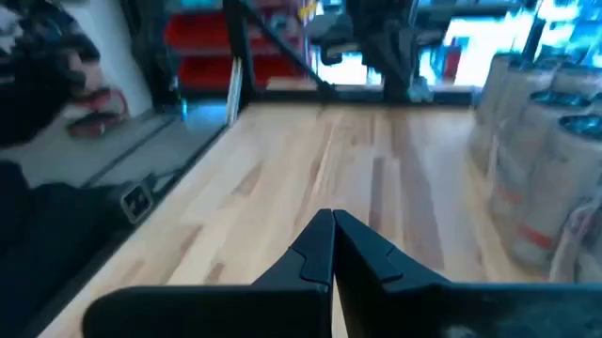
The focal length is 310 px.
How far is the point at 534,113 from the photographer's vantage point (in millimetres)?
305

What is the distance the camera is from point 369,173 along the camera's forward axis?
0.476 m

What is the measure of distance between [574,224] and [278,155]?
395mm

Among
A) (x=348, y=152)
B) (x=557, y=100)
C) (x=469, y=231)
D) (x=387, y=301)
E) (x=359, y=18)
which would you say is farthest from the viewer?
(x=348, y=152)

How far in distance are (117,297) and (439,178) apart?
472 millimetres

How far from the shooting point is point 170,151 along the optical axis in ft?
1.863

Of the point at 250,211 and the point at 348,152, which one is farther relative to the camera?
the point at 348,152

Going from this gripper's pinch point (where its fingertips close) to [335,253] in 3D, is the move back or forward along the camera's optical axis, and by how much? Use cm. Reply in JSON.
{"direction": "back", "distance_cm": 2.8}

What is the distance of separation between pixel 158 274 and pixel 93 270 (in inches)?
3.25

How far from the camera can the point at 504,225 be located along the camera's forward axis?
0.370m

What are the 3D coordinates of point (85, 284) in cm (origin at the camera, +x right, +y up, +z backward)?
(-25.1, -13.0, -34.2)

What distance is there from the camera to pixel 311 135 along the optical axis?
0.578 m

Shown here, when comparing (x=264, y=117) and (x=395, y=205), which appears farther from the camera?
(x=264, y=117)

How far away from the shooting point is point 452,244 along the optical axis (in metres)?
0.357

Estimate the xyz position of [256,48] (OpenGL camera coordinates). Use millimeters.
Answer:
(-118, 283, -707)

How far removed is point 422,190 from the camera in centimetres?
43.6

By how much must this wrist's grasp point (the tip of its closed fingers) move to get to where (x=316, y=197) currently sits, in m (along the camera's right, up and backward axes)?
(0.003, -0.021, -0.328)

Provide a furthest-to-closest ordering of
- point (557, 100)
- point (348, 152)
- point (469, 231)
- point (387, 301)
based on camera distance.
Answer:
point (348, 152) → point (469, 231) → point (557, 100) → point (387, 301)

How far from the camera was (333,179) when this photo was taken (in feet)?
1.536

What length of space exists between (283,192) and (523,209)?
0.293 meters

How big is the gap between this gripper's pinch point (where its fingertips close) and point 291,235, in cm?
28.3

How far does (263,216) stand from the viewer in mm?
413

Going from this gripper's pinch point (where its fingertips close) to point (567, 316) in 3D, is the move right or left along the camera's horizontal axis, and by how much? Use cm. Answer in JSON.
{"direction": "right", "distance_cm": 2.0}

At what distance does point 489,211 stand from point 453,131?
0.686ft

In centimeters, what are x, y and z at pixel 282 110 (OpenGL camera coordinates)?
(-5.4, 13.1, -67.3)

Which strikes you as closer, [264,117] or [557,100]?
[557,100]

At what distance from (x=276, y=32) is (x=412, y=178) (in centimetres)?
43.9
